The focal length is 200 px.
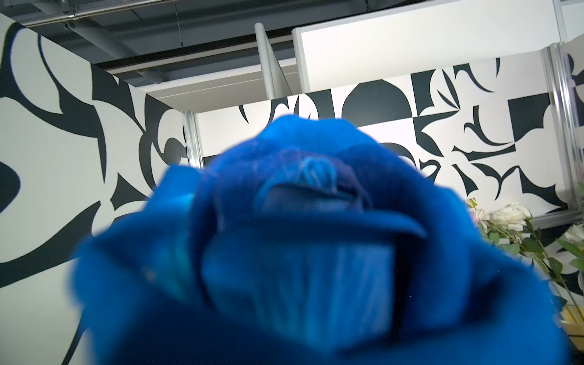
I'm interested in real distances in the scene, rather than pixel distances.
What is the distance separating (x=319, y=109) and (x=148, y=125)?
47.1 cm

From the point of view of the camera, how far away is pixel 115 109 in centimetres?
39.4

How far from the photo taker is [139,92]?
18.11 inches

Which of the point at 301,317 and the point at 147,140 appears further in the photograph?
the point at 147,140

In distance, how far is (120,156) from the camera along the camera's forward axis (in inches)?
15.51

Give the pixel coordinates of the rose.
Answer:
[300,253]

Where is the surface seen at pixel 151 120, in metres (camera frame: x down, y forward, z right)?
(-0.125, 0.492, -0.354)

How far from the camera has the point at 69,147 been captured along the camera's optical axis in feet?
1.004

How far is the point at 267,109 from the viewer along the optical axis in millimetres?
658

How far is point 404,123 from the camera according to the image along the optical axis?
0.671m

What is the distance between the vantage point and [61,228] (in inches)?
11.12

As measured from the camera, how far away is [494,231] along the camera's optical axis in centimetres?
60.0

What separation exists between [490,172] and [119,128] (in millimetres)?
1029

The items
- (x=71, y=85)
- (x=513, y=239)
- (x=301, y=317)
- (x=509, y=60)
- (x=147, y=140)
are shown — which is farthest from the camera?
(x=509, y=60)

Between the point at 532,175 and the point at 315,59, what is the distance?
0.818 m

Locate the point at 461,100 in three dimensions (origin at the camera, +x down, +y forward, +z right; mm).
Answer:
(-231, 672, 541)

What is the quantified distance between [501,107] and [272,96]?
2.484 ft

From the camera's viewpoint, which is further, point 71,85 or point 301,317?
point 71,85
